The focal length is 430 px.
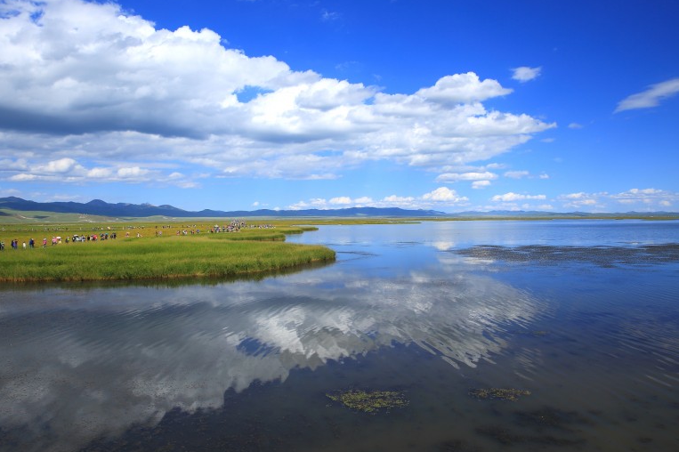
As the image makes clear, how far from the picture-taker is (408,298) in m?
26.6

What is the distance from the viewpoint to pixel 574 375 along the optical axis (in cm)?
1376

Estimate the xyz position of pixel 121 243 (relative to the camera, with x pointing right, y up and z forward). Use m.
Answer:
(-27.25, -2.22, 53.32)

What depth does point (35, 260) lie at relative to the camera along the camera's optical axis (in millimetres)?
38732

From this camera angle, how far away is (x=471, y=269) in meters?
40.1

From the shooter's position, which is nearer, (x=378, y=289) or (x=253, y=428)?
(x=253, y=428)

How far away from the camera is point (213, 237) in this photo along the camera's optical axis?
7230 centimetres

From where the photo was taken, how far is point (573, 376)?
13.7 metres

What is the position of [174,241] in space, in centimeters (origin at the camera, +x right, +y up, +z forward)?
(-2151, -209, 5582)

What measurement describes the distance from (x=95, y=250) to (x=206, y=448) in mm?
43129

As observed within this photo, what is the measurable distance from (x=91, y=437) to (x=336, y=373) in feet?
23.7

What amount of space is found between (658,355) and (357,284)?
19.9m

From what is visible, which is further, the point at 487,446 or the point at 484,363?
the point at 484,363

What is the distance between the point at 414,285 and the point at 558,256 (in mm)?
27068

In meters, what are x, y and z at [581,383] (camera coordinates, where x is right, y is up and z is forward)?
(7.43, -4.84, 13.20)

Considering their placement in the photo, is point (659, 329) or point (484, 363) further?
point (659, 329)

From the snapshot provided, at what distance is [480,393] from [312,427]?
5120mm

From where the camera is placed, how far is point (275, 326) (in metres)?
20.4

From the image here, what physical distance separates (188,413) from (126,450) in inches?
80.7

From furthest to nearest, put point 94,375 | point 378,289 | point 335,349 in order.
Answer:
point 378,289 > point 335,349 > point 94,375

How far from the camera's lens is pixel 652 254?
5073 cm

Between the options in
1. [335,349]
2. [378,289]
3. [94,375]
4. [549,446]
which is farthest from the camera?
[378,289]

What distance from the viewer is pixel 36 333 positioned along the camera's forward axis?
1958 cm
